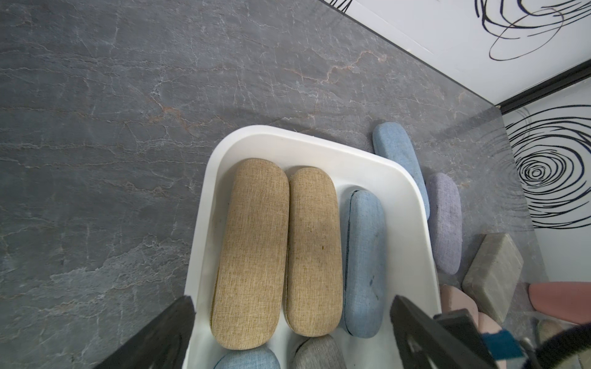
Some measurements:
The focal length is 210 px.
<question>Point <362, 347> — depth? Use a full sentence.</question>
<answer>The scene depth at point <362, 347> is 246 millimeters.</answer>
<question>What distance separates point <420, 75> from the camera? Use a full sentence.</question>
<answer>From where the picture was taken, point <420, 75> is about 475 millimeters away.</answer>
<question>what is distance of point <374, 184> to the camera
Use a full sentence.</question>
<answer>The depth of point <374, 184> is 267 millimeters.</answer>
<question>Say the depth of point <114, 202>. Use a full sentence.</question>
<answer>Point <114, 202> lies at roughly 184 millimeters from the camera.</answer>
